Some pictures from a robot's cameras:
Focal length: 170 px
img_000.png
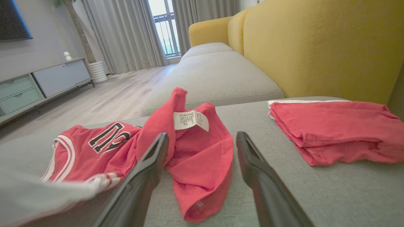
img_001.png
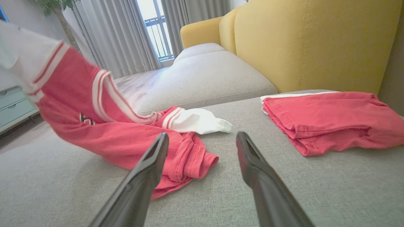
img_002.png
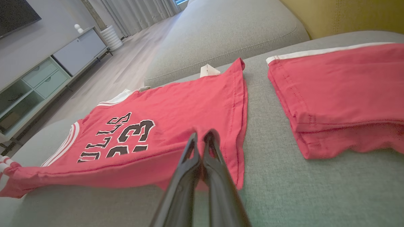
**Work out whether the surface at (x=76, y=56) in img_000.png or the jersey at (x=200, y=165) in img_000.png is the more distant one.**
surface at (x=76, y=56) in img_000.png

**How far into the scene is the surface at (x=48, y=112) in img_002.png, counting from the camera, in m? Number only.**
1.991

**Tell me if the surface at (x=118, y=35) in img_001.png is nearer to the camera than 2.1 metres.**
no

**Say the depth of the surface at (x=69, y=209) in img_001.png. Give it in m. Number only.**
0.208

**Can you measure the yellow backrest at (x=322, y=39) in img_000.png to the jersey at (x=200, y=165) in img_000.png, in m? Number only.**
0.498

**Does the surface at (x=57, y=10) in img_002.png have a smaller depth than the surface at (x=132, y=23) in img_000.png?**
yes

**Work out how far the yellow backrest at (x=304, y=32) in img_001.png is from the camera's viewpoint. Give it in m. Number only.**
0.483

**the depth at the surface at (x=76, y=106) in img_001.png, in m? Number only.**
0.268

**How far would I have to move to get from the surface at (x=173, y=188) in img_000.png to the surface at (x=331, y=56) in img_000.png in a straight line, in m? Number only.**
0.550

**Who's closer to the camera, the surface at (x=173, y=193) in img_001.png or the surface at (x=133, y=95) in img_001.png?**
surface at (x=173, y=193) in img_001.png

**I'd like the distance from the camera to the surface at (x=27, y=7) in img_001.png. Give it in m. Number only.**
2.298

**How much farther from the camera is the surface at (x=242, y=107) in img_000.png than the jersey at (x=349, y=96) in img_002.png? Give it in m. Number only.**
0.267

